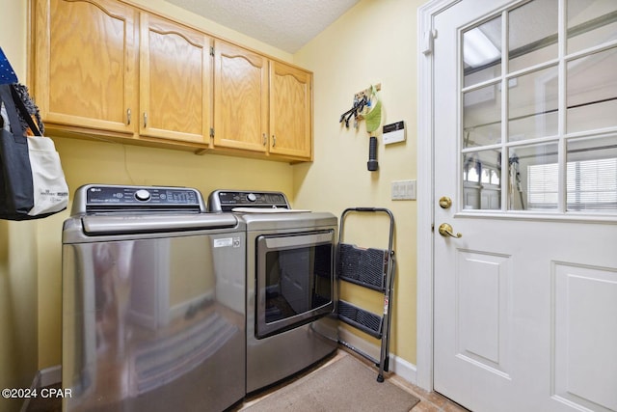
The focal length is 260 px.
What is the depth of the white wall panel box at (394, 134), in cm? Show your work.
Endpoints: (394, 122), (394, 143)
True size ≈ 13.5 cm
Apparent size = 143 - 122 = 21 px
Distance = focal length · true size / apparent size = 260 · 13.5 / 21 = 167.1 cm
